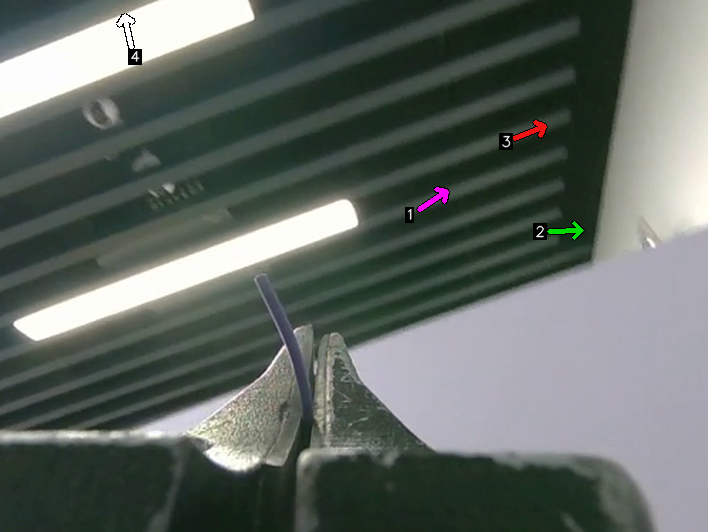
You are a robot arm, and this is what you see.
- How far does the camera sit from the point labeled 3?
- 1.82 m.
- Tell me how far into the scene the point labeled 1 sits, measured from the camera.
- Estimated at 1.89 m.
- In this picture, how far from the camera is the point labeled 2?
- The camera is 2.28 m from the point labeled 2.
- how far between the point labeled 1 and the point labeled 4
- My estimate is 1.09 m.
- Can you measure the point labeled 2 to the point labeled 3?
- 0.63 m or so.
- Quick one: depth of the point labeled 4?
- Roughly 1.24 m from the viewpoint.
